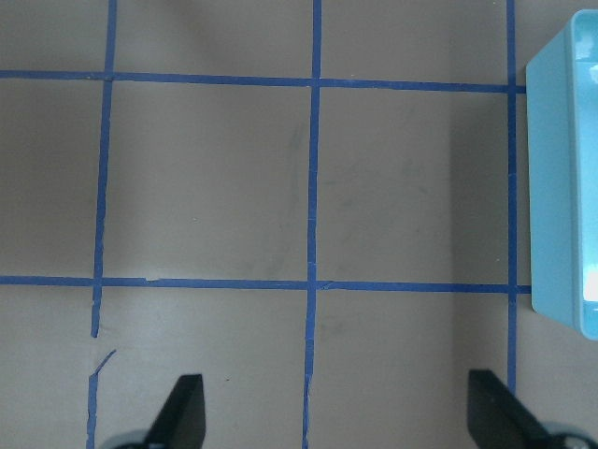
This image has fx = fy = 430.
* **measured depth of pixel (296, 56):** 51.5 cm
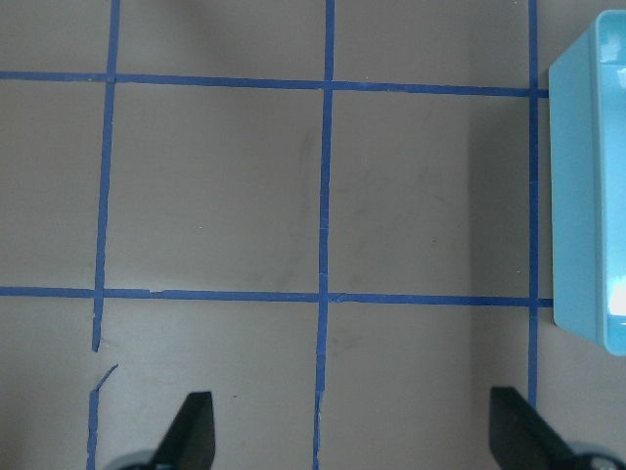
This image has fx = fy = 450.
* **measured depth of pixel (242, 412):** 49.9 cm
